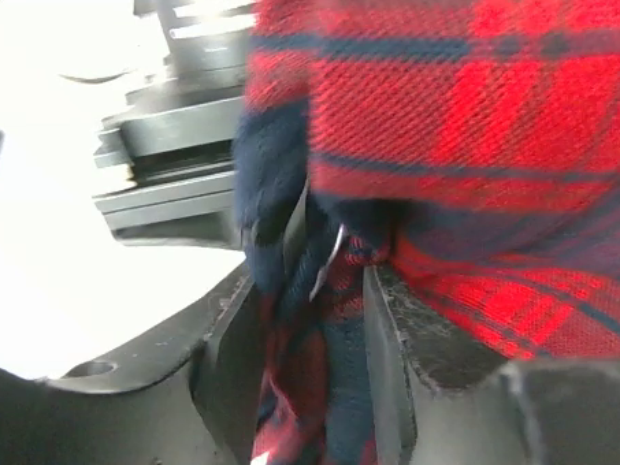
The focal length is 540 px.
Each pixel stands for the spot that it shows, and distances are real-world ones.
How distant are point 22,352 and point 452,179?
1.231ft

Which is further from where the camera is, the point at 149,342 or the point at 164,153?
the point at 164,153

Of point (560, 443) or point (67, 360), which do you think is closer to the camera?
point (560, 443)

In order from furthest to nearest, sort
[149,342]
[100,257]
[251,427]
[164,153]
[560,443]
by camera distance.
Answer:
[100,257] > [164,153] > [251,427] > [149,342] > [560,443]

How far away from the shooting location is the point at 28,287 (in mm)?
373

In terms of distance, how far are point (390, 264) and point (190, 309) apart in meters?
0.053

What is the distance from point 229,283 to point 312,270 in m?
0.023

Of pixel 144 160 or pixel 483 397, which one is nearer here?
pixel 483 397

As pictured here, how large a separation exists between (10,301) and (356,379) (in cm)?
33.0

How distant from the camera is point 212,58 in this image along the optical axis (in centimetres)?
13.6

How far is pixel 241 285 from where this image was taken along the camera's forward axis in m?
0.119

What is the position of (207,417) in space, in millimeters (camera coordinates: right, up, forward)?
(-15, -27, 79)

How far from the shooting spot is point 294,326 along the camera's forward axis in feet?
0.455

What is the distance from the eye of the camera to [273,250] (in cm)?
12.9

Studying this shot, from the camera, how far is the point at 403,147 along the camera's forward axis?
0.103m

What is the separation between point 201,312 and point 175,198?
0.177 ft

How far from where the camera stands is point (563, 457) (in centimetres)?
3.0

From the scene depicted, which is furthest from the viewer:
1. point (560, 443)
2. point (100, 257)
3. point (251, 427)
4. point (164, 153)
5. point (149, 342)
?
point (100, 257)

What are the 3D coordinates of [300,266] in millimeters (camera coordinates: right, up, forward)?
(-2, -8, 133)

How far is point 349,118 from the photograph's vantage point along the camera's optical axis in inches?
4.00

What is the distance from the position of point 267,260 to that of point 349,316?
0.028 meters

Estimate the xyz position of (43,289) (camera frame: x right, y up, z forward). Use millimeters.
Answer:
(-177, -37, 364)

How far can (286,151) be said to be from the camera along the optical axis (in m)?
0.129
